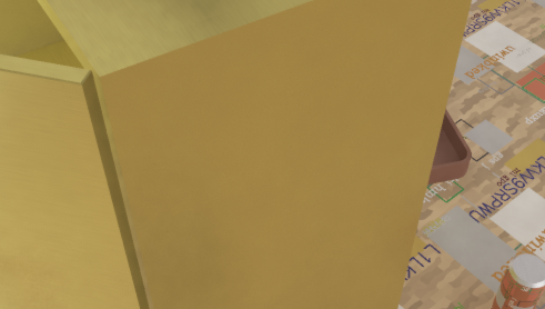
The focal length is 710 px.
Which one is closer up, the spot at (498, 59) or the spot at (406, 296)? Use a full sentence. Of the spot at (498, 59) and the spot at (406, 296), the camera is closer to the spot at (406, 296).
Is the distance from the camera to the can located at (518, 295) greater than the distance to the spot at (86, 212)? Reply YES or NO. YES.
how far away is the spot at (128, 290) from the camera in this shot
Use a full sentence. The picture puts the spot at (128, 290) at a depth of 58.8 cm.
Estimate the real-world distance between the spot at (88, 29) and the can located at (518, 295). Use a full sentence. A straight line from the spot at (88, 29) to the can located at (518, 295) would be 67.3 cm long.
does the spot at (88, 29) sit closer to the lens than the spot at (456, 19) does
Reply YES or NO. YES.
